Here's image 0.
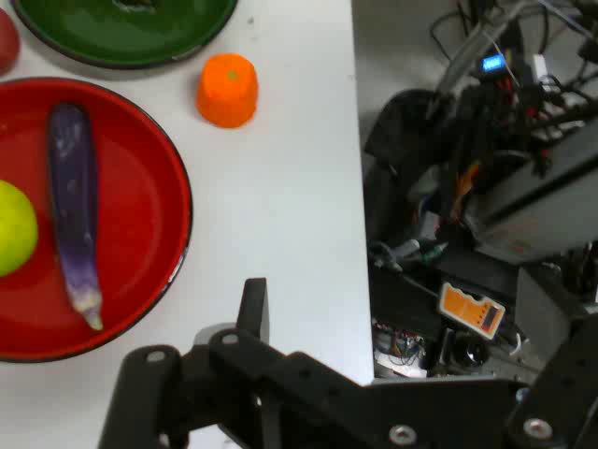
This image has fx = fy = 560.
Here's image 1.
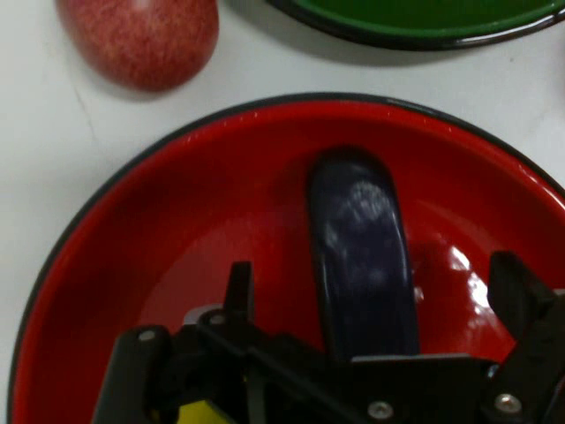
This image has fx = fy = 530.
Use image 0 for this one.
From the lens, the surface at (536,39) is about 125.6 cm away.
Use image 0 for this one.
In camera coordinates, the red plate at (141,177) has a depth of 51.9 cm.
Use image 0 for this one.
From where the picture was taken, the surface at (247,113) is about 53.8 cm away.
